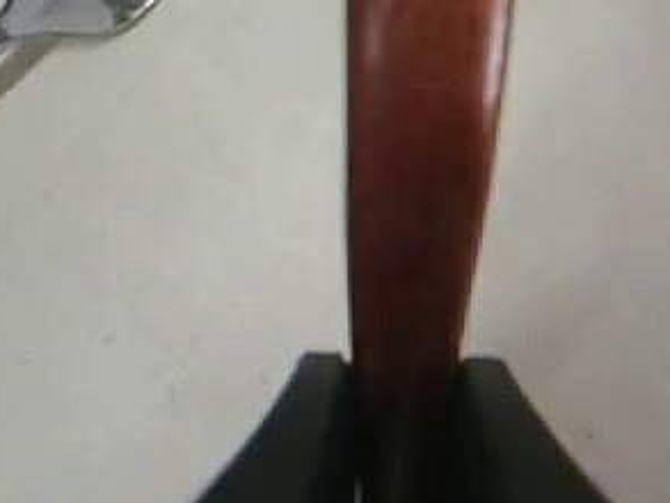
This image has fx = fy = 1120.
If you measured from the camera, would the spot at (266, 472) or the spot at (152, 56) be closer?

spot at (266, 472)

If you measured from the camera, would the spot at (259, 248) or the spot at (254, 485) be closer?

spot at (254, 485)

If you measured from the camera, would the spot at (33, 168) or the spot at (417, 453) be closer?

spot at (417, 453)

Give me the range from the camera to the spot at (453, 24). I need it in cm.

9.2

